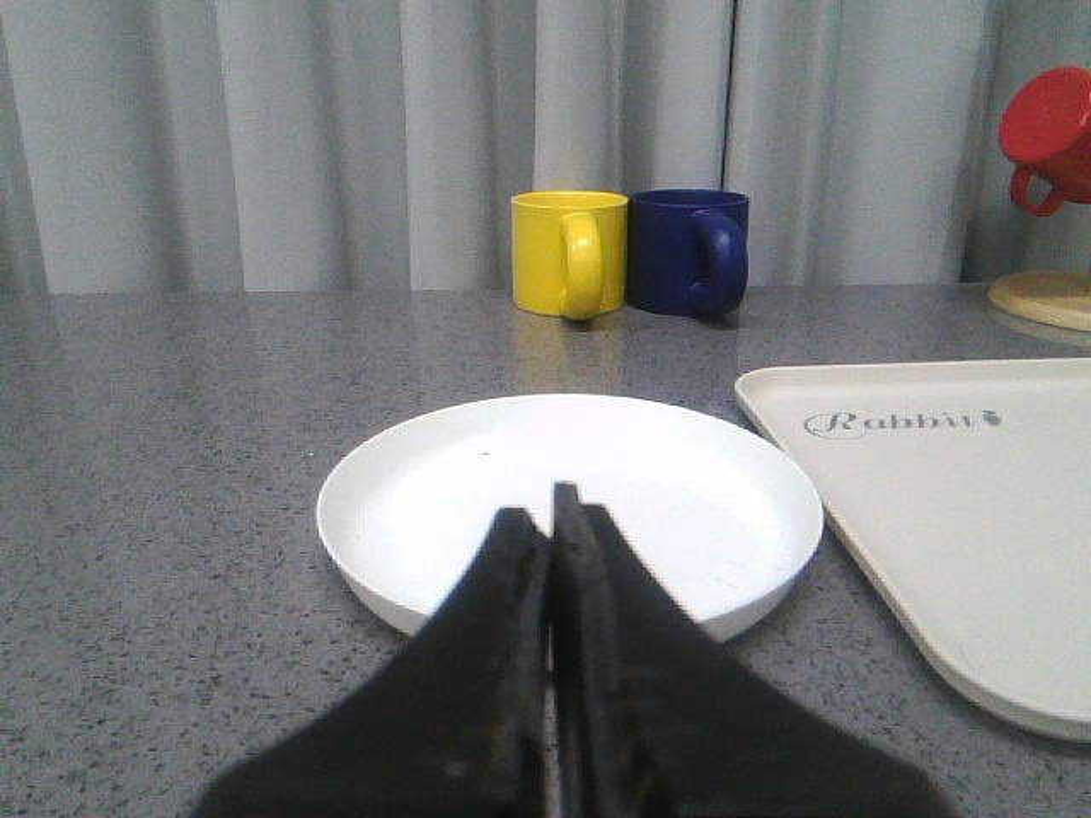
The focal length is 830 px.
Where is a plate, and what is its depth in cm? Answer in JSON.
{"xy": [710, 503], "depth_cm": 33.8}
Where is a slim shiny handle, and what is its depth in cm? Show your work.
Position in the image: (582, 297)
Opposite edges: (582, 213), (582, 319)
Size in pixels = 319 - 213 = 106 px
Real size: about 7.3 cm
Depth = focal length * real size / size in pixels = 830 * 7.3 / 106 = 57.2 cm
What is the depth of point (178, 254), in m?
0.706
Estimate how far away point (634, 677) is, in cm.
7.3
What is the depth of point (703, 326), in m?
0.589
